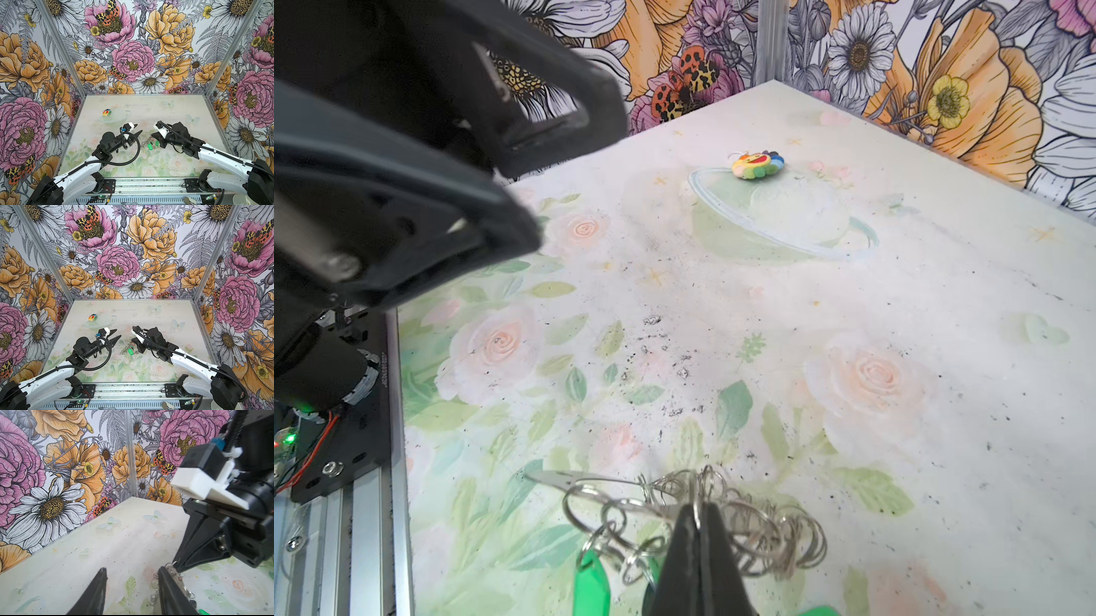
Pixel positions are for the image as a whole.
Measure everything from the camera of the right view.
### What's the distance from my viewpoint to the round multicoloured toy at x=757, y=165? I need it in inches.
18.9in or so.

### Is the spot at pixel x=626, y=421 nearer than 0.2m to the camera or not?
no

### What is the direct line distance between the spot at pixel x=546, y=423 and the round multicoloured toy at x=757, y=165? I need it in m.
Estimated: 0.397m.

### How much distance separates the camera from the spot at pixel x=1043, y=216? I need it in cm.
The camera is 38.4cm from the spot at pixel x=1043, y=216.

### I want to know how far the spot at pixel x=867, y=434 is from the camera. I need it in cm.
Roughly 26.4cm from the viewpoint.

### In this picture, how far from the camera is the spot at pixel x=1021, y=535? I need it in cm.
About 21.2cm.

